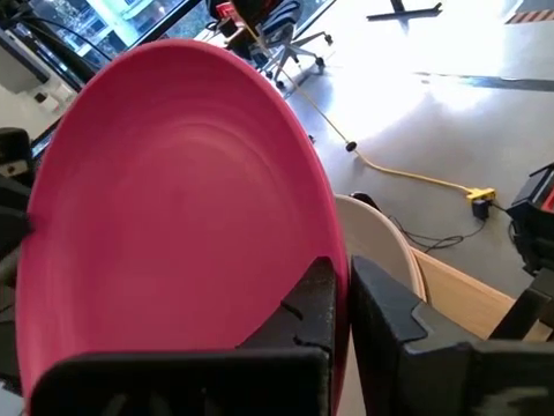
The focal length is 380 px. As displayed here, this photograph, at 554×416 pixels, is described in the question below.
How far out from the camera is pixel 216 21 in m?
2.242

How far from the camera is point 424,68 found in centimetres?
228.4

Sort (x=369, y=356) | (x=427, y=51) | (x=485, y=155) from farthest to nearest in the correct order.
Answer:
(x=427, y=51) > (x=485, y=155) > (x=369, y=356)

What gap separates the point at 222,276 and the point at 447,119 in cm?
198.8

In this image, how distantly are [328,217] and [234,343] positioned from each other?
71 millimetres

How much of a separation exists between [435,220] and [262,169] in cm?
152.5

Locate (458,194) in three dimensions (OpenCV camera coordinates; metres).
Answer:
(0.766, -0.056, 1.521)

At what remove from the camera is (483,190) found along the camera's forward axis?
1460 millimetres

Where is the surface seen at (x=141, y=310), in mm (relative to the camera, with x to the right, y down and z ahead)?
(-61, 46, 174)

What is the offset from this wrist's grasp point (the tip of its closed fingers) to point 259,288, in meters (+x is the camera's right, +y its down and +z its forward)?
(-0.025, 0.011, 0.032)

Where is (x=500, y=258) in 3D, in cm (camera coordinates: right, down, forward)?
(77.2, 17.4, 123.5)

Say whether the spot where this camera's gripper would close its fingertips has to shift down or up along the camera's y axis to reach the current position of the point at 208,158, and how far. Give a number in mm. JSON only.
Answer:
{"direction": "up", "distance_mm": 39}

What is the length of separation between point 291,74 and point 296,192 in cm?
352.0

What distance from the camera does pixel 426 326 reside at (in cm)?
6.4

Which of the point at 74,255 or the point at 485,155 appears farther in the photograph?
the point at 485,155

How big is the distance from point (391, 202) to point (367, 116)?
809 mm

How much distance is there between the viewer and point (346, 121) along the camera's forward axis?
2414mm

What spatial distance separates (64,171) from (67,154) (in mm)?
10

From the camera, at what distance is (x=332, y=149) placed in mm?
2316

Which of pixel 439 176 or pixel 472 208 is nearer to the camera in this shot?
pixel 472 208

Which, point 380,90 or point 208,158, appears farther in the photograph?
point 380,90

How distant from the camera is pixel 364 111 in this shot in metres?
2.374

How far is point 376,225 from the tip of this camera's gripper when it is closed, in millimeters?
121

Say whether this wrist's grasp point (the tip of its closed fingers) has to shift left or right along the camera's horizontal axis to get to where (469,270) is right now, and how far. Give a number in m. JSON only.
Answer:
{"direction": "right", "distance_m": 0.664}

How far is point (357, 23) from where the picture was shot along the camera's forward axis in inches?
131.65

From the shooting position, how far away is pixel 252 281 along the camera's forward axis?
142 mm

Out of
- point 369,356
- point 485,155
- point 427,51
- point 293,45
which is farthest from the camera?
point 293,45
